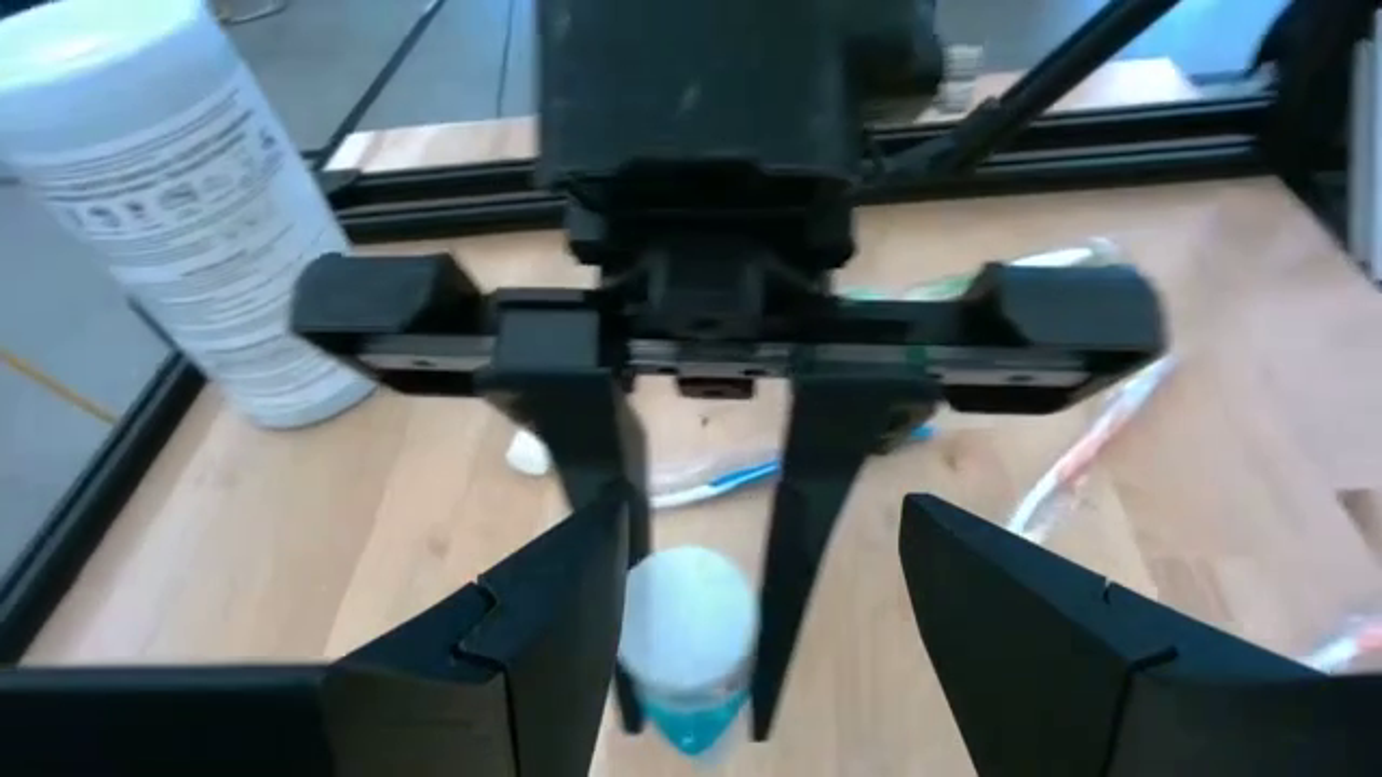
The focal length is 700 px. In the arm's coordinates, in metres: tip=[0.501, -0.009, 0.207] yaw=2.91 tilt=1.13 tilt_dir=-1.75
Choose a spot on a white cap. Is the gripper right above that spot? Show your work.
White cap: at (687, 635)
Where the gripper would land: (772, 633)
Offset right in the picture ≈ -0.013 m
Offset up in the picture ≈ -0.016 m
Picture right, in the arm's axes = (cos(yaw), sin(yaw)) = (cos(2.91), sin(2.91)) = (-0.973, 0.230)
Picture up, in the arm's axes = (-sin(yaw), cos(yaw)) = (-0.230, -0.973)
Move = offset right · picture right + offset up · picture up = -0.013 · (-0.973, 0.230) + (-0.016) · (-0.230, -0.973) = (0.016, 0.013) m
Target = tip + move = (0.501, -0.009) + (0.016, 0.013) = (0.517, 0.004) m
Length of the move = √(0.016² + 0.013²) = 0.021 m
Lined up (within 0.02 m)? 0.021 ≥ 0.02, so no
